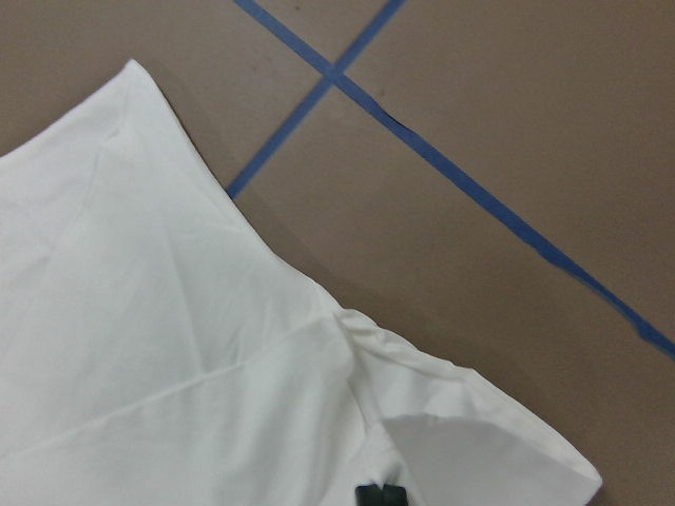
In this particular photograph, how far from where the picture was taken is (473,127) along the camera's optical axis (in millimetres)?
319

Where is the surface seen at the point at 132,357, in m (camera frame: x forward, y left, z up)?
(0.349, 0.148, -0.076)

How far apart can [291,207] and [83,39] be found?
0.24m

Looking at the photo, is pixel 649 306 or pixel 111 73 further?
pixel 111 73

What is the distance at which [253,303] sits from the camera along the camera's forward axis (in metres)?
0.33

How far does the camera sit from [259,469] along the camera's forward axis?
0.32m

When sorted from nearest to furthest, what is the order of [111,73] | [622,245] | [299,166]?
[622,245] < [299,166] < [111,73]

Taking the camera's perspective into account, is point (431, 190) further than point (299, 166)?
No

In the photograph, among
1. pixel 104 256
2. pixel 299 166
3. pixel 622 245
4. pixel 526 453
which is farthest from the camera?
pixel 104 256

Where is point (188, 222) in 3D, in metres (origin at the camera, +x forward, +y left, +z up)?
(0.351, 0.108, 0.021)

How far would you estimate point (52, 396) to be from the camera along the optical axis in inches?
14.18

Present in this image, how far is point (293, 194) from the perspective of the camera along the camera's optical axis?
0.34m

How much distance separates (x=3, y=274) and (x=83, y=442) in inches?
5.90

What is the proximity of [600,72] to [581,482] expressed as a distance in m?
0.24

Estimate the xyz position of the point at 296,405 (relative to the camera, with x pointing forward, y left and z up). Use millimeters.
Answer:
(314, 27, -99)

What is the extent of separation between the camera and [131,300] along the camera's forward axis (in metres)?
0.36

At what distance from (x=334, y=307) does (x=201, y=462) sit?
0.452 feet

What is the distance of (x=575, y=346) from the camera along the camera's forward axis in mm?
288

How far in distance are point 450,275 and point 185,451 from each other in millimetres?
213

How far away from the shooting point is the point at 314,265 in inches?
12.92

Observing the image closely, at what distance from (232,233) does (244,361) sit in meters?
0.09

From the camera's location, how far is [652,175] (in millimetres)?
292

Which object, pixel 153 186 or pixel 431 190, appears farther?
pixel 153 186
